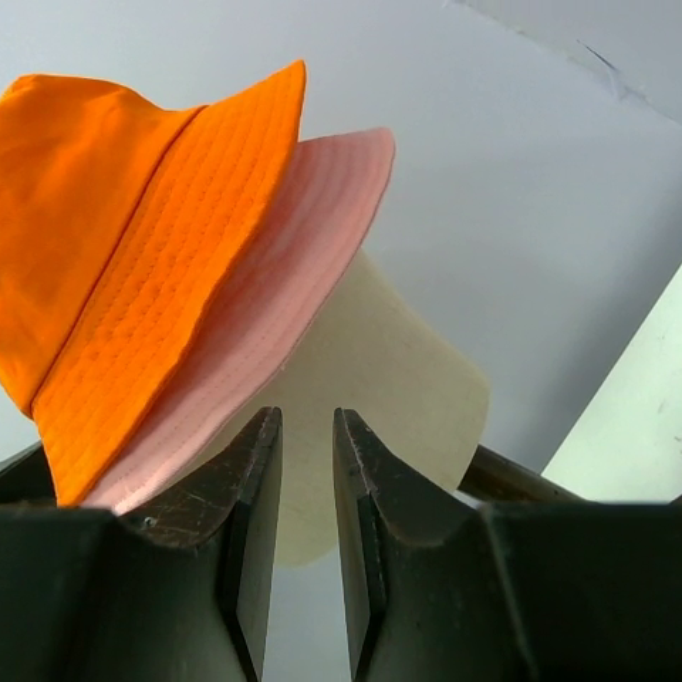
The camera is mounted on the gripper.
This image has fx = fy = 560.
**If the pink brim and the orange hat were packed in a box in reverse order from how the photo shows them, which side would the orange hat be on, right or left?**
Right

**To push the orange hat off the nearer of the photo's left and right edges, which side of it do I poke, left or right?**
Right

